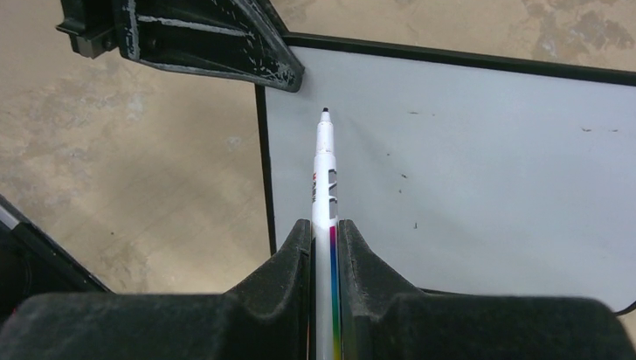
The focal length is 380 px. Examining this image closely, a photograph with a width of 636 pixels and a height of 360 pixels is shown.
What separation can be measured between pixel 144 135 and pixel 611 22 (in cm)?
49.9

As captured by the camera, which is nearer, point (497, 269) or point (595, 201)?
point (595, 201)

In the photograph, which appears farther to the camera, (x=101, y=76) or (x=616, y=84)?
(x=101, y=76)

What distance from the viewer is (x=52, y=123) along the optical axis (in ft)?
1.284

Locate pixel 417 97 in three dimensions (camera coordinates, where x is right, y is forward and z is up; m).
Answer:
(0.052, 0.198, 0.043)

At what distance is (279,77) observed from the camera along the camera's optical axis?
0.634 feet

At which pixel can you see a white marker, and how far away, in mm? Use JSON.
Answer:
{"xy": [324, 170], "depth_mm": 157}

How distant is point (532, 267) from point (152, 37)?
0.942 ft

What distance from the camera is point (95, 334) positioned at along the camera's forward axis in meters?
0.032

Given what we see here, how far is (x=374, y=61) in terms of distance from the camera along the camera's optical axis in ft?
0.619

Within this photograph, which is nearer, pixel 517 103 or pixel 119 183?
pixel 517 103

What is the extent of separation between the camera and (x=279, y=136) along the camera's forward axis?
233 millimetres

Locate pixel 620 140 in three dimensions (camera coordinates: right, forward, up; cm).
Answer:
(15.8, 19.2, 2.1)

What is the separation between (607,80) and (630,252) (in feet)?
0.462

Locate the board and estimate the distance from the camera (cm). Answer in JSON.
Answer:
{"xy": [494, 165], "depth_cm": 21.8}

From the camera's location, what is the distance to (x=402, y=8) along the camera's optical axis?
0.403 metres

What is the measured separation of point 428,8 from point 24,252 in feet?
1.526

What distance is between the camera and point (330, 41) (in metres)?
0.185

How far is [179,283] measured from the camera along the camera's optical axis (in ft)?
1.162
